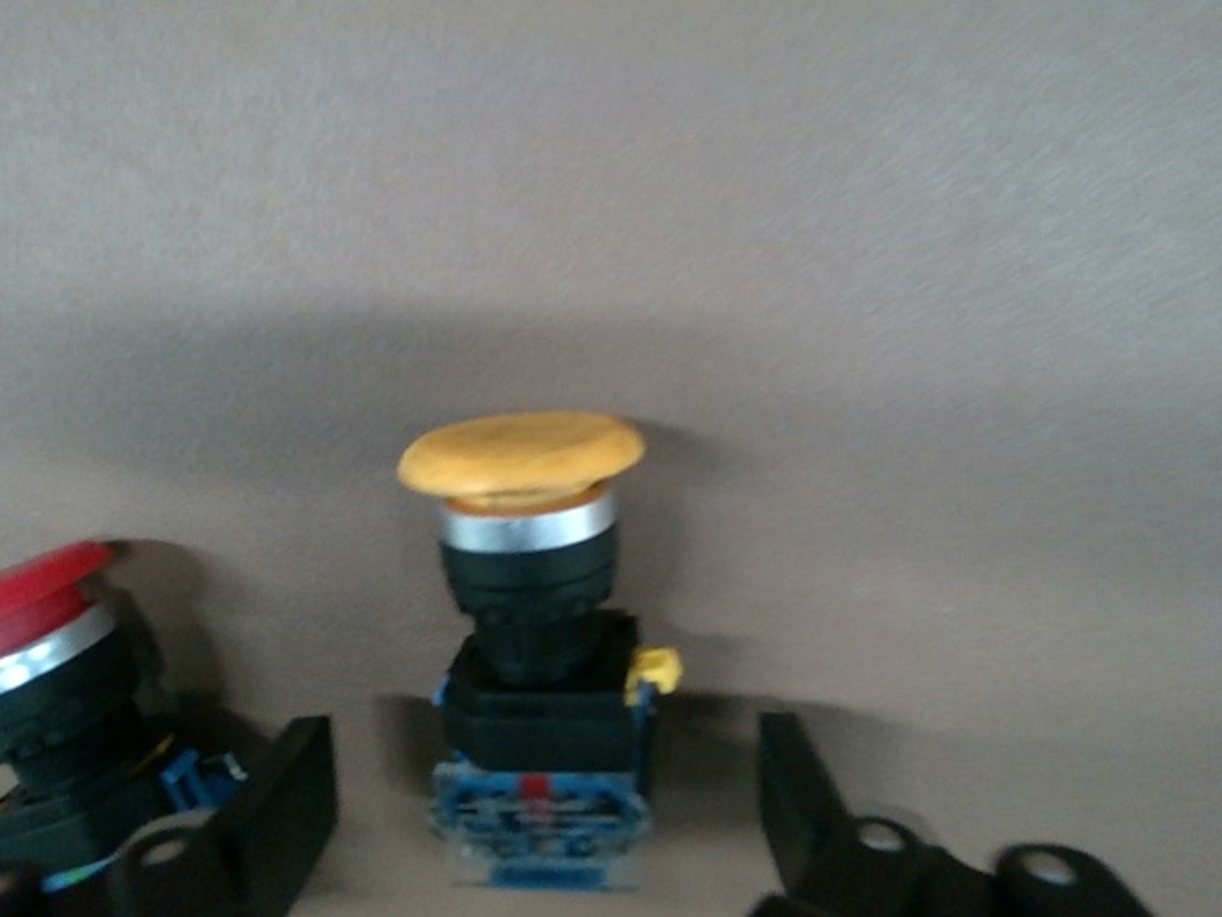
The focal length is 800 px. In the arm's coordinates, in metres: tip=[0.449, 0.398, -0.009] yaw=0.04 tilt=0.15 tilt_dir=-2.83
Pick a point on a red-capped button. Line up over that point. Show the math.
Red-capped button: pixel (31, 597)
Where the gripper would land: (546, 736)
Error right in the image ≈ -0.091 m
Error up in the image ≈ 0.035 m
Image right, in the arm's axes = (cos(yaw), sin(yaw)) = (cos(0.04), sin(0.04)) = (0.999, 0.040)
Image up, in the arm's axes = (-sin(yaw), cos(yaw)) = (-0.040, 0.999)
Move = error right · image right + error up · image up = -0.091 · (0.999, 0.040) + 0.035 · (-0.040, 0.999) = (-0.092, 0.031) m
New position = tip + move = (0.449, 0.398) + (-0.092, 0.031) = (0.357, 0.429) m
Length of the move = √((-0.092)² + 0.031²) = 0.097 m
Lined up already (within 0.02 m)? 0.097 ≥ 0.02, so no
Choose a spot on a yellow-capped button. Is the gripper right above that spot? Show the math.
Yellow-capped button: pixel (527, 461)
Where the gripper would land: (546, 736)
Error right in the image ≈ 0.005 m (measured in the arm's xy plane; from this camera angle, the point appears left of the landing spot)
Error up in the image ≈ 0.063 m
Image right, in the arm's axes = (cos(yaw), sin(yaw)) = (cos(0.04), sin(0.04)) = (0.999, 0.040)
Image up, in the arm's axes = (-sin(yaw), cos(yaw)) = (-0.040, 0.999)
Move = error right · image right + error up · image up = 0.005 · (0.999, 0.040) + 0.063 · (-0.040, 0.999) = (0.002, 0.063) m
New position = tip + move = (0.449, 0.398) + (0.002, 0.063) = (0.451, 0.461) m
Length of the move = √(0.002² + 0.063²) = 0.063 m
Lined up (within 0.02 m)? 0.063 ≥ 0.02, so no
